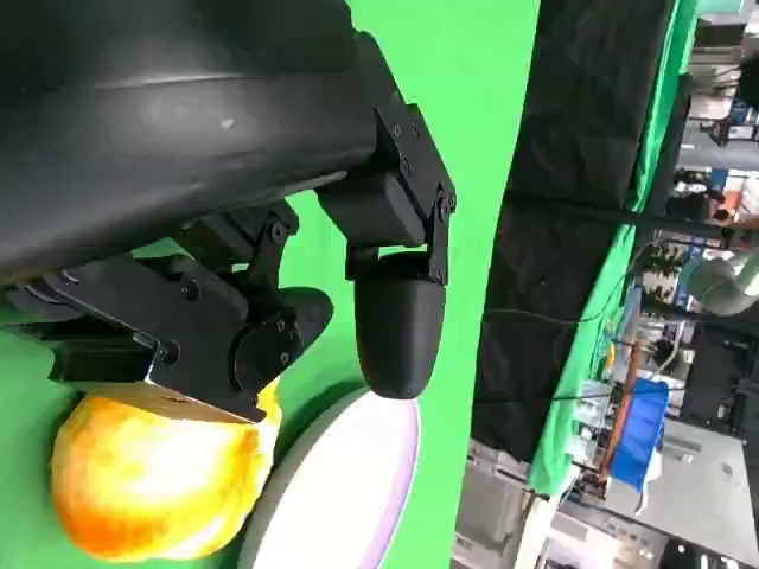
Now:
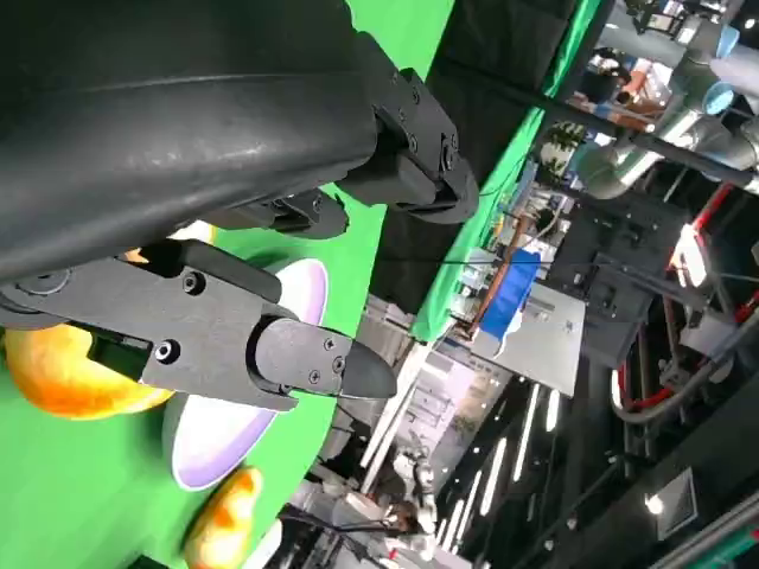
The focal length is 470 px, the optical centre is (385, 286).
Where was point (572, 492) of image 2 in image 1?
out of view
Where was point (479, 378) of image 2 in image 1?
[624, 549]
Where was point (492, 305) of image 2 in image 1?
[621, 445]
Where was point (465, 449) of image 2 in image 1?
out of view
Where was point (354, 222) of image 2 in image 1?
[444, 350]
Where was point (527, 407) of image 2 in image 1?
out of view
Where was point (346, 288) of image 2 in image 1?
[445, 427]
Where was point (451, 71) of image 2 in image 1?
[526, 205]
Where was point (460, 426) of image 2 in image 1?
out of view
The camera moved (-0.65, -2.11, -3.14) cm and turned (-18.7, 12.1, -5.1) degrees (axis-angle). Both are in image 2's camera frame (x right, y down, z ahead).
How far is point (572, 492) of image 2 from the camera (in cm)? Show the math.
In image 1: out of view, so can't triangulate
Depth by eye ≈ 437.7 cm
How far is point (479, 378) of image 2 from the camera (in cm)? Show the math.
In image 1: (624, 549)
Lens distortion: small
Corrected for the turn = (624, 549) rotated by (18.7, -12.1, 5.1) degrees = (477, 374)
Parallax in y = 374 - 378 = -4 px, too small to triangulate
Depth by eye ≈ 654.0 cm
